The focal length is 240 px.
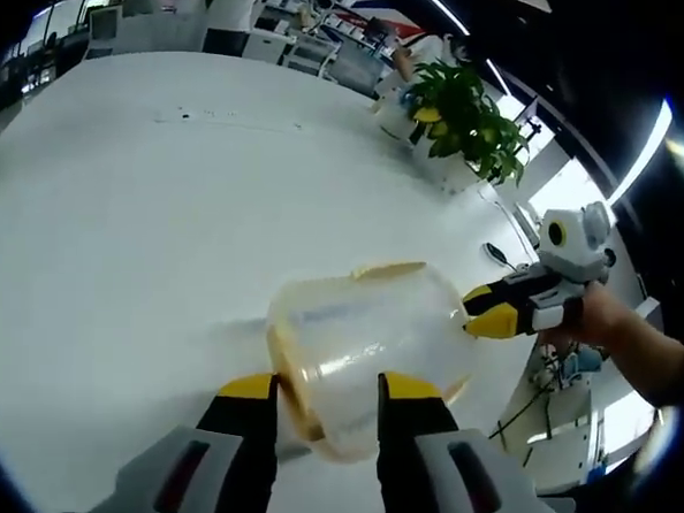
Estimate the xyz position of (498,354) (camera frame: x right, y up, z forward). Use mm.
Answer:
(275, -168, 337)

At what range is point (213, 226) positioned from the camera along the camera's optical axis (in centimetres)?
20.8

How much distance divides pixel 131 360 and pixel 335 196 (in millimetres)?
305

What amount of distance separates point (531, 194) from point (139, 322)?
524.9cm

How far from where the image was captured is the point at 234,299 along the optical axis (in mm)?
181

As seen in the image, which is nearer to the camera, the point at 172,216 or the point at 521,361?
the point at 172,216

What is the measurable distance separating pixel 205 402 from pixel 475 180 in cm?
66.4

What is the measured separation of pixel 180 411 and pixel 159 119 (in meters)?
0.38

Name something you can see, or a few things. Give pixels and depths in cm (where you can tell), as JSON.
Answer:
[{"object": "white table", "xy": [127, 208], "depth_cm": 16.2}, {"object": "yellow latch", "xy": [294, 395]}, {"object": "potted green plant", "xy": [465, 116], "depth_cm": 44.8}, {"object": "clear plastic food container", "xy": [362, 334]}]

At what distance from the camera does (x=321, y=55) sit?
2.13 m

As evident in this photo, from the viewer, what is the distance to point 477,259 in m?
0.49

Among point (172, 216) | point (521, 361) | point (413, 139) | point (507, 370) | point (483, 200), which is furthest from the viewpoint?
point (483, 200)

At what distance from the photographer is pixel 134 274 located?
0.14 metres

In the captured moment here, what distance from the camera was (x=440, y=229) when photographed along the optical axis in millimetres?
459

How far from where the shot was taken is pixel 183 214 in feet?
0.64

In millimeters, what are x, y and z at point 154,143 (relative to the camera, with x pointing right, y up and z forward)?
(-238, 149, 219)

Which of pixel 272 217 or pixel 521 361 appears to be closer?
pixel 272 217

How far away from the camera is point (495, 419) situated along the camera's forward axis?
0.25 meters
